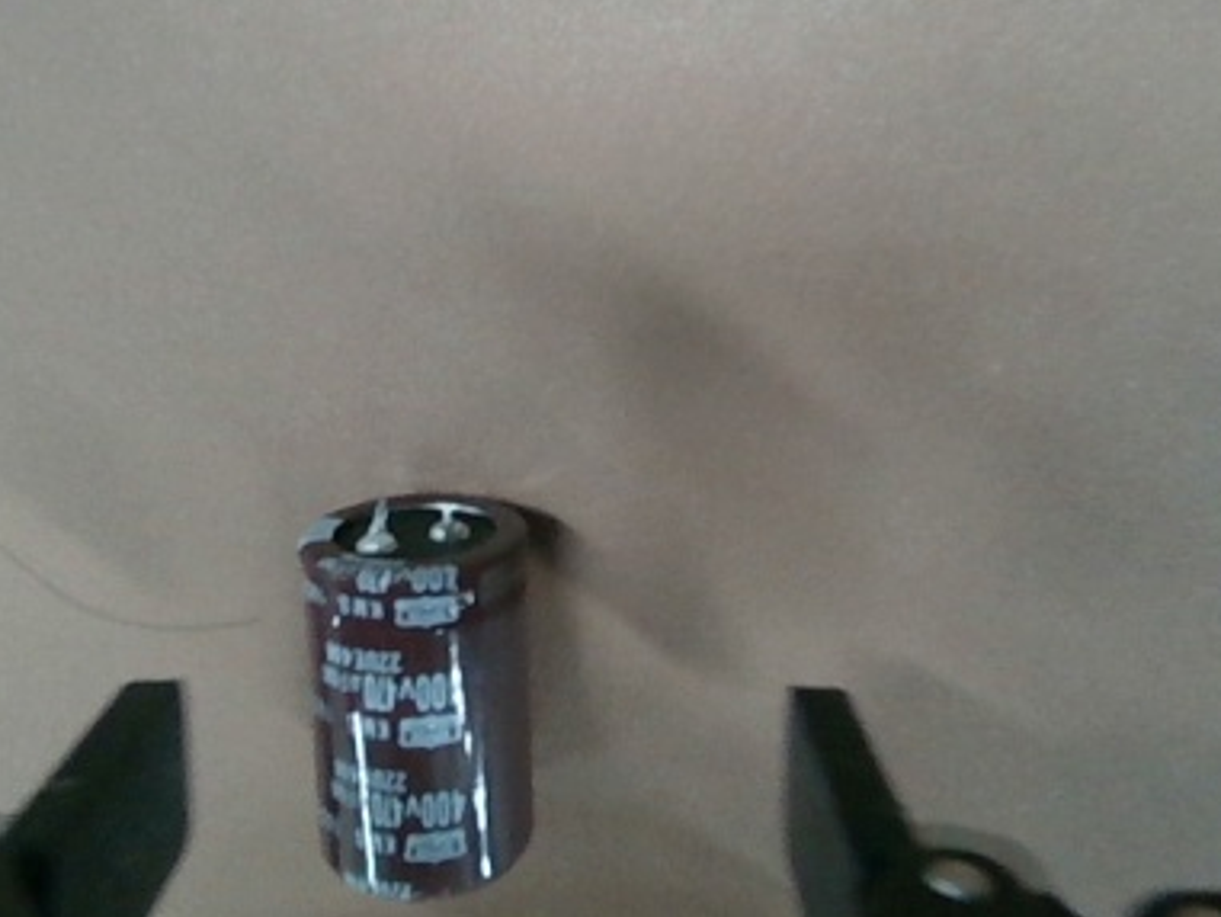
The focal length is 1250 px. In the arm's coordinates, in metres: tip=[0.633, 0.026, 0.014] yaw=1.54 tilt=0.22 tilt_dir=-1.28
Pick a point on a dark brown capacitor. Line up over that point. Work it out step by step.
Dark brown capacitor: pixel (411, 591)
Where the gripper would land: (483, 772)
Offset right in the picture ≈ -0.007 m
Offset up in the picture ≈ 0.028 m
Picture right, in the arm's axes = (cos(yaw), sin(yaw)) = (cos(1.54), sin(1.54)) = (0.031, 1.000)
Picture up, in the arm's axes = (-sin(yaw), cos(yaw)) = (-1.000, 0.031)
Move = offset right × picture right + offset up × picture up = -0.007 × (0.031, 1.000) + 0.028 × (-1.000, 0.031) = (-0.028, -0.006) m
Target = tip + move = (0.633, 0.026) + (-0.028, -0.006) = (0.605, 0.020) m
Length of the move = √((-0.028)² + (-0.006)²) = 0.029 m
Lined up before the move (within 0.02 m)? 0.029 ≥ 0.02, so no
